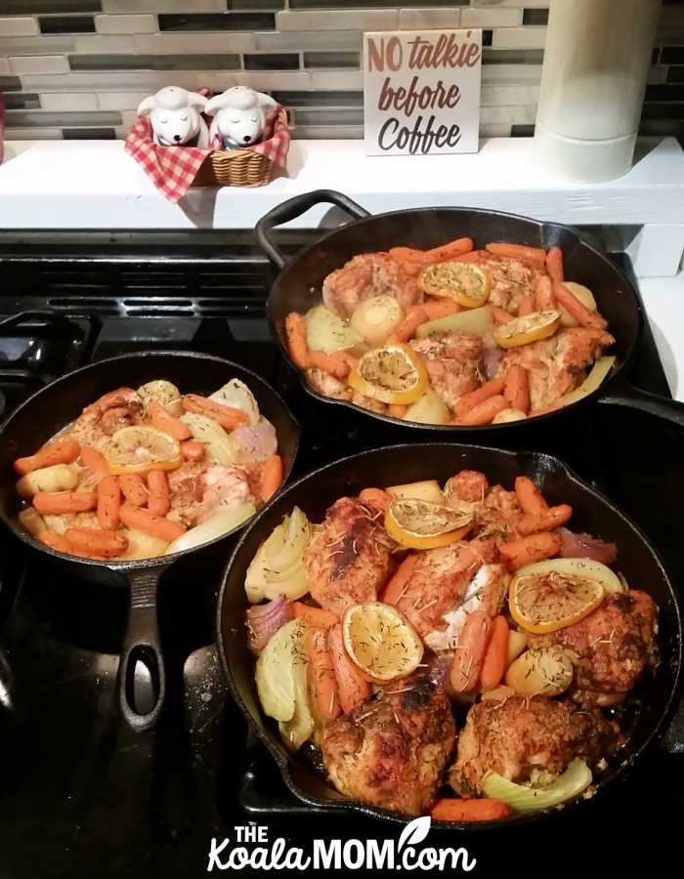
- What is the distance between the camera and the red onion slice @ x=267, y=621 (mm)? Reply in plain English.
- The distance between the camera and the red onion slice @ x=267, y=621 comes out to 779 mm.
- dist the red onion slice @ x=267, y=621 to point x=473, y=208 (mm)? Reply in plain English.
- A straight line from the red onion slice @ x=267, y=621 to point x=473, y=208 would be 402 mm long.
- What's the range from the camera to the wicker basket @ x=235, y=167 (mm)? Reply in plain English.
- The range from the camera to the wicker basket @ x=235, y=167 is 984 mm.
- distance camera the baby carrot @ x=321, y=674
Measure in mm. Reply in plain English.
- The distance between the camera and the baby carrot @ x=321, y=674 comes out to 747 mm.
- ok so the red checkered cloth @ x=191, y=159 and the lemon slice @ x=552, y=600, which one is further away from the camera in this shot
Reply in plain English.
- Between the red checkered cloth @ x=191, y=159 and the lemon slice @ x=552, y=600, the more distant from the lens is the red checkered cloth.
- how far away is the black pan interior @ x=439, y=231 from the lemon slice @ x=552, y=600
Measure in mm. Reply in plain English.
- The lemon slice @ x=552, y=600 and the black pan interior @ x=439, y=231 sit about 370 mm from each other.
- Depth of point x=473, y=208 from the viewer (mm)? Reply in plain English.
- Point x=473, y=208 lies at roughly 1002 mm from the camera.
- Could you tell me how far apart point x=185, y=421 and the red checkered cloth @ x=191, y=159 really are (mm)? Reply in plain English.
- Taking depth into account, point x=185, y=421 and the red checkered cloth @ x=191, y=159 are 210 mm apart.
